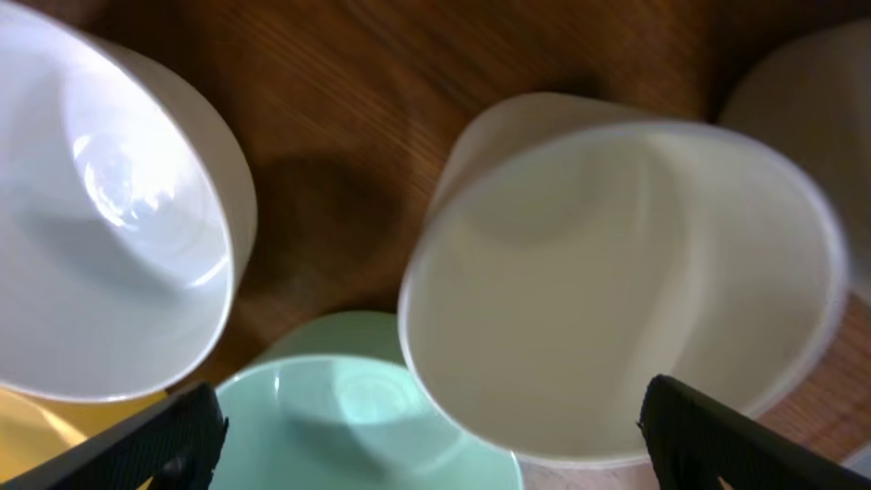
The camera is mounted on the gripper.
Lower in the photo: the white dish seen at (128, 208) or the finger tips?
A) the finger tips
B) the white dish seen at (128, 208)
A) the finger tips
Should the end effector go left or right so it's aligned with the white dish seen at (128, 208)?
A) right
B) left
B) left
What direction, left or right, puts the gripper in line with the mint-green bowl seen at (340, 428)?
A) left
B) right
A) left
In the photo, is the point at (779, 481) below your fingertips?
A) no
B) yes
B) yes
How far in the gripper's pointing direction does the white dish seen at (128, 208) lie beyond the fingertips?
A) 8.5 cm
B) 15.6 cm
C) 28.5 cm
A) 8.5 cm
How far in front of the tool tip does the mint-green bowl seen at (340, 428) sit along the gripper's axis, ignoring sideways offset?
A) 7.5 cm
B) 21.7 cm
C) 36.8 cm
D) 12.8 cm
A) 7.5 cm
